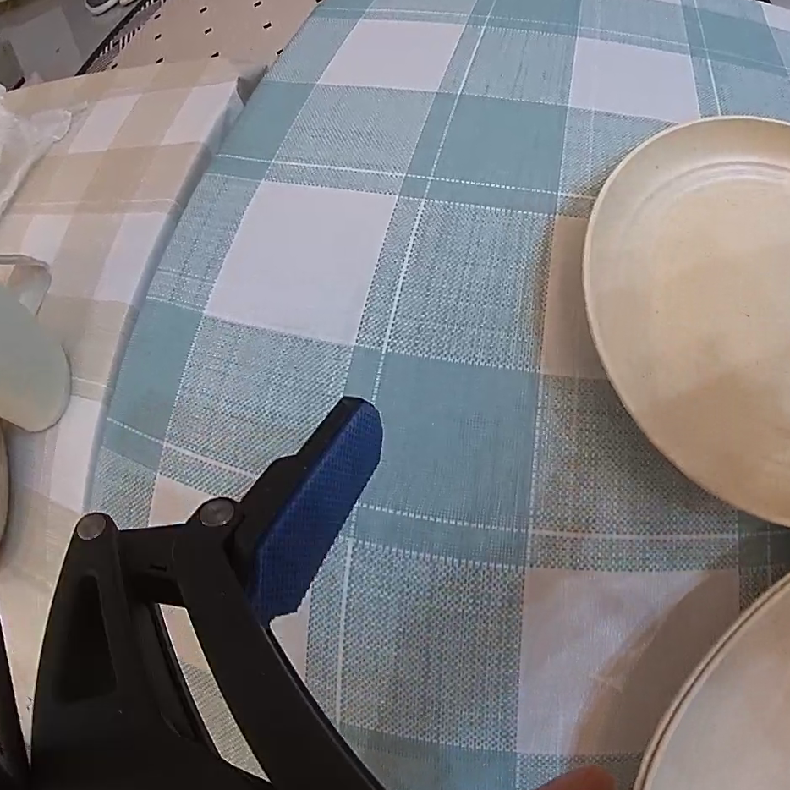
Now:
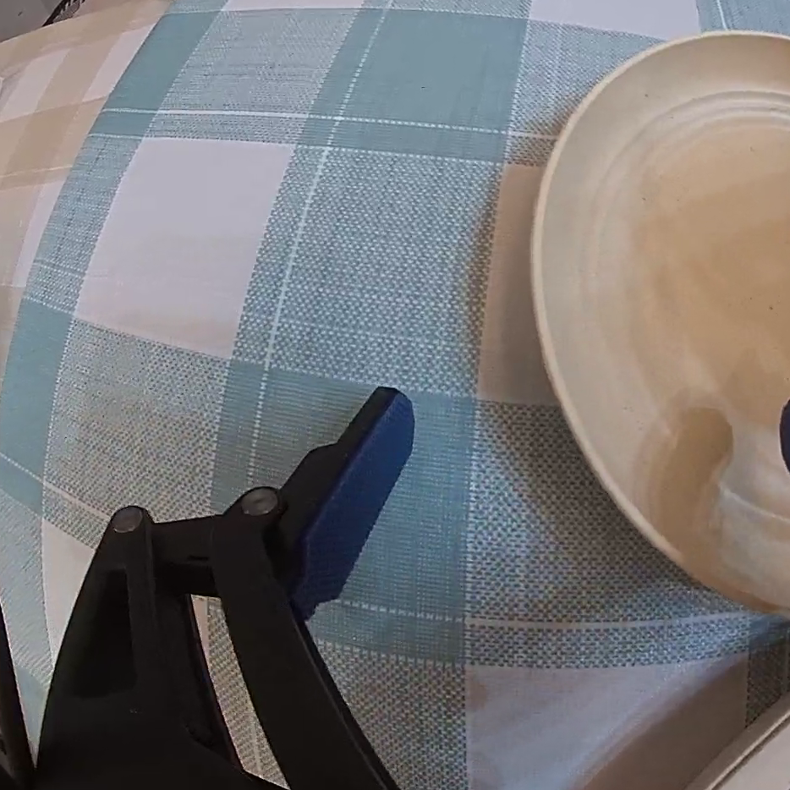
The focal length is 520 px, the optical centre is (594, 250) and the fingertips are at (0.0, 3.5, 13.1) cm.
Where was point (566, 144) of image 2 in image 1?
[602, 202]
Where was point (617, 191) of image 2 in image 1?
[636, 234]
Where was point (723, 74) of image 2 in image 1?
[718, 149]
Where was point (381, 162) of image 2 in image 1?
[466, 212]
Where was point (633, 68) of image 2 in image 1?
[649, 146]
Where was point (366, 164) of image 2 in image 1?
[455, 213]
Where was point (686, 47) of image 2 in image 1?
[689, 130]
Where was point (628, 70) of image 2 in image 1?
[645, 148]
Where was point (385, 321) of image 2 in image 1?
[475, 320]
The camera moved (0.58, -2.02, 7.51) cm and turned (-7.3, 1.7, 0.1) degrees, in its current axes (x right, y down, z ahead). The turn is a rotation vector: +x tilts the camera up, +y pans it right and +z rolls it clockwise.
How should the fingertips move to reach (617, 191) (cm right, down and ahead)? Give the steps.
In image 1: (636, 234)
Lens distortion: small
With the camera's turn undone = (636, 234) rotated by (7.3, -1.7, -0.1) degrees = (621, 167)
Disparity in y = 167 - 191 = -24 px
Pixels from centre = 167 - 250 = -83 px
Depth = (focal length * move down - pixels from centre * move ahead) / disparity = (520 * (-2.02) - (-83) * 7.51) / (-24) = (-1050.4 - (-623.33)) / (-24) = -427.07 / (-24) = 17.8 cm
Right of the camera = (x - centre x) * depth / focal length = (617 - 594) * 17.8 / 520 = 0.8 cm
Down from the camera = (y - centre y) * depth / focal length = (191 - 250) * 17.8 / 520 = -2.0 cm
Offset = (right, down, depth) - fingertips = (0.8, -2.0, 17.8) - (0.0, 3.5, 13.1) = (0.8, -5.5, 4.7) cm
Would closing now pinch that exact spot? no
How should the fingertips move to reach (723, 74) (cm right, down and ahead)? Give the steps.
In image 1: (718, 149)
Lens distortion: too large to triangulate
Estimated depth ≈ 20.2 cm
Right of the camera ≈ 5.4 cm
Down from the camera ≈ -7.3 cm
Offset = (right, down, depth) - fingertips = (5.4, -7.3, 20.2) - (0.0, 3.5, 13.1) = (5.4, -10.8, 7.1) cm
Would closing now pinch that exact spot? no
